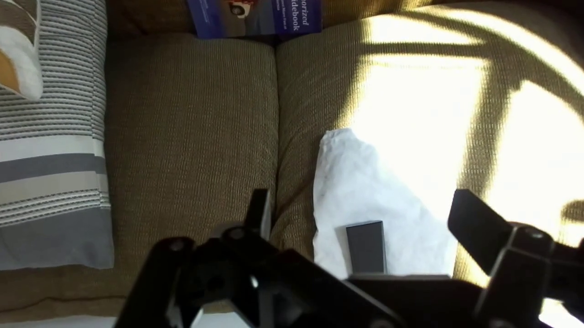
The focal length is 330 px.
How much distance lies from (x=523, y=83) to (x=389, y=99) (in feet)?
0.577

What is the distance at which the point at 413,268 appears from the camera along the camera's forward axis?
1.457 feet

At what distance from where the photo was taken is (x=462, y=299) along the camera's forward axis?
0.087 m

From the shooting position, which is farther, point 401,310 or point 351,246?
point 351,246

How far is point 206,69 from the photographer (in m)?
0.558

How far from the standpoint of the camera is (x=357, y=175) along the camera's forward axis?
44.2cm

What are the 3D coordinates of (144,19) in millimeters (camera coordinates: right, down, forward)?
(-266, -259, 595)

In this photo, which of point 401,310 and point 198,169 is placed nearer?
point 401,310

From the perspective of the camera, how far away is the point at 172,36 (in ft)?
1.996

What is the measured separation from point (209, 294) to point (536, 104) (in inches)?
19.52

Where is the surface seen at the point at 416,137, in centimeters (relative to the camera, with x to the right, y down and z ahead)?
(16.3, -3.7, 44.9)

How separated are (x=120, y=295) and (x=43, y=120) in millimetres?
282

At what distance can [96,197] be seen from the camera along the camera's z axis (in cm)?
43.2

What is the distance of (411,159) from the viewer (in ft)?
1.449

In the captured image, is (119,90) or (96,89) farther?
(119,90)

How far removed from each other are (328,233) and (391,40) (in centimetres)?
31.4

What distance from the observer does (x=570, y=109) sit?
0.441m
